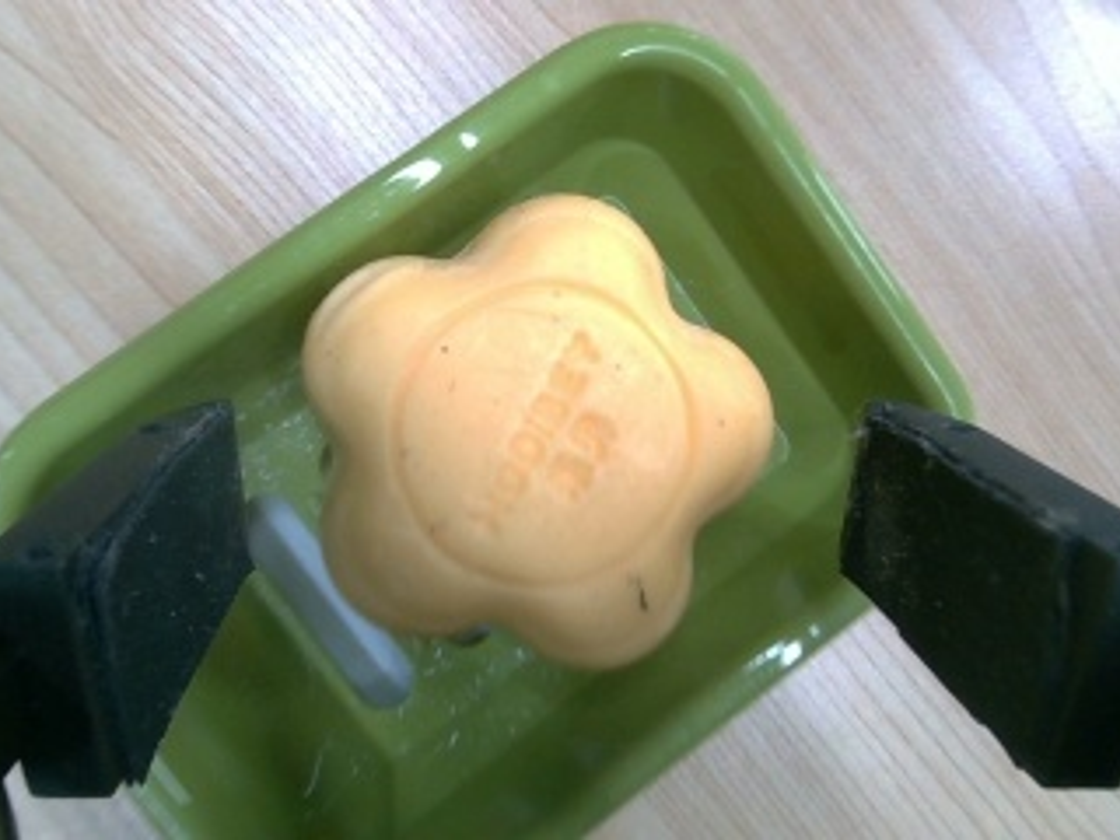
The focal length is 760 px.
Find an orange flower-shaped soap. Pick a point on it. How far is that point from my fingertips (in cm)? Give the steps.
Where the fingertips would meet: at (562, 463), depth: about 11.2 cm
Orange flower-shaped soap: at (533, 428), depth: about 9.6 cm
Forward = object depth - fingertip depth = 9.6 - 11.2 = -1.6 cm
Right of the fingertips: about -0.5 cm
Down from the fingertips: about -0.5 cm
Distance = sqrt(forward^2 + right^2 + down^2) = sqrt((-1.6)^2 + (-0.5)^2 + (-0.5)^2) = 1.7 cm
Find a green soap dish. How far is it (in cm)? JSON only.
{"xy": [708, 106], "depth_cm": 11.9}
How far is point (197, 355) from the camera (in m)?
0.108
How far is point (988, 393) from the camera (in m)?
0.154
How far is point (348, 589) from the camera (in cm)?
10.4
